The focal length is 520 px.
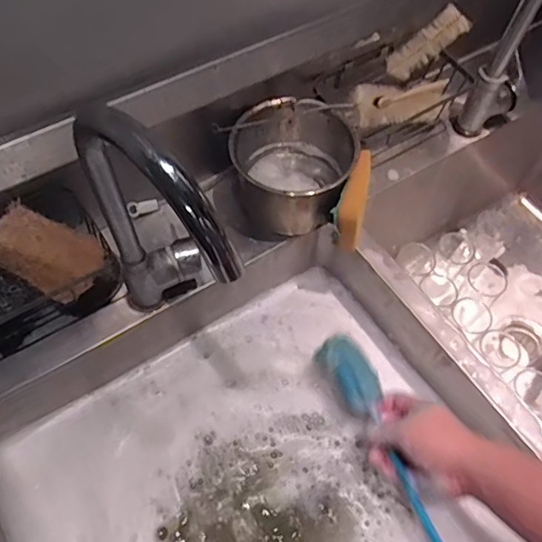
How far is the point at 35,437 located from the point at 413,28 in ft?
2.431

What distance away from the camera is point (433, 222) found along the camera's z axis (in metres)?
0.994

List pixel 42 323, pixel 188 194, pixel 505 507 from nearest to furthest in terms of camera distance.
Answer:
pixel 188 194, pixel 505 507, pixel 42 323

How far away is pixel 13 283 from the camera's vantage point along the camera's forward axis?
0.548m

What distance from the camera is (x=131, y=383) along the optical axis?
2.266 feet

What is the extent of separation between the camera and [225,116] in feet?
2.298

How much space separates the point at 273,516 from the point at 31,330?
0.357 metres

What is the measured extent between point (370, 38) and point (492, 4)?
0.797 feet

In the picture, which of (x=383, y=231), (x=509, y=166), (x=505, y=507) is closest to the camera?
(x=505, y=507)

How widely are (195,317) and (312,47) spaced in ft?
1.258

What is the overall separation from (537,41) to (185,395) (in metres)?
0.840

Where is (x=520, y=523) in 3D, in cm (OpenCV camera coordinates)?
(21.9, 22.1, 45.8)

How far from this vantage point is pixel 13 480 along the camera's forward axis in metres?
0.613

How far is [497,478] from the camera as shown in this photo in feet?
1.568

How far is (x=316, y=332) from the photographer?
2.418 feet

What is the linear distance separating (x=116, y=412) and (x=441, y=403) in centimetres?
42.2

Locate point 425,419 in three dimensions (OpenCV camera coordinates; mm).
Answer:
(157, 151, 532)

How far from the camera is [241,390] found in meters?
0.688

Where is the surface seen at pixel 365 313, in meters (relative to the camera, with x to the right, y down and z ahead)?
(0.136, 0.061, 0.753)

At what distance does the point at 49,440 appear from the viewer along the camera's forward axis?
0.645 m

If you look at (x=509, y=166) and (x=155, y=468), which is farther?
(x=509, y=166)

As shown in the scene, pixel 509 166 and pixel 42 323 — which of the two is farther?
pixel 509 166
